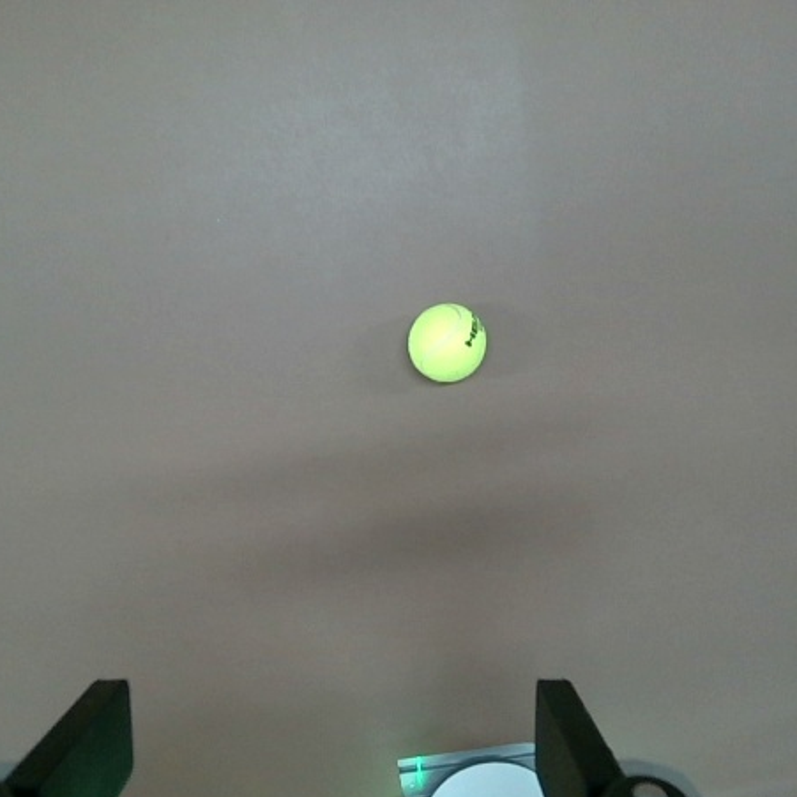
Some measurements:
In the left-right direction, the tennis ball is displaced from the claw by 2.2 in right.
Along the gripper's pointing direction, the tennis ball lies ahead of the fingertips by 16.3 in.
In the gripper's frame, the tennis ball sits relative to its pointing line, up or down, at 3.7 in up.
